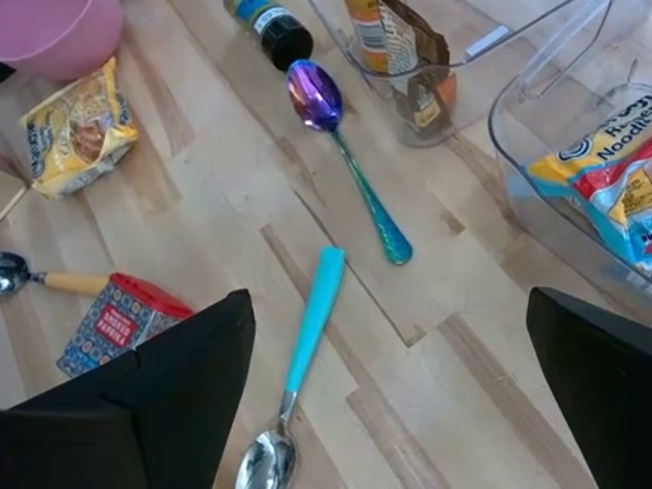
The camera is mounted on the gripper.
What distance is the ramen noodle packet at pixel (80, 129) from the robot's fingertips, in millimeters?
About 436 mm.

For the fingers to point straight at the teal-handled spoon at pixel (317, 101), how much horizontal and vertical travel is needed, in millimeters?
Correction is 48 mm to the left and 28 mm up.

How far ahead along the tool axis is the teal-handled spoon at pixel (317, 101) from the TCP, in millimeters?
303 mm from the fingertips.

